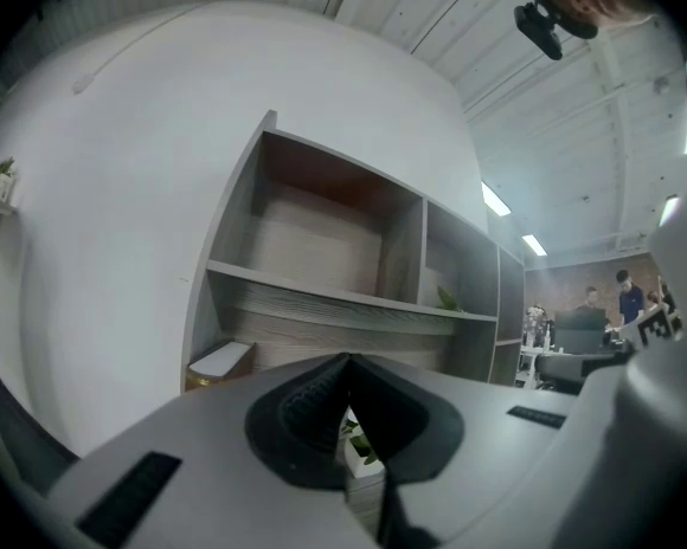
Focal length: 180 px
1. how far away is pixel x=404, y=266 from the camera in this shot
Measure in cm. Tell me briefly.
In this image, the depth of pixel x=404, y=266 is roughly 32.6 cm.
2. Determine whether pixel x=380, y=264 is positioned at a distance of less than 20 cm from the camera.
no
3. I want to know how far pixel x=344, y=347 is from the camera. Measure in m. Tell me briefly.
Looking through the camera, pixel x=344, y=347 is about 0.362 m away.
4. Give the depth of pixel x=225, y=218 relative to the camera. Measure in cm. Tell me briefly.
Measured from the camera, pixel x=225, y=218 is 19.7 cm away.
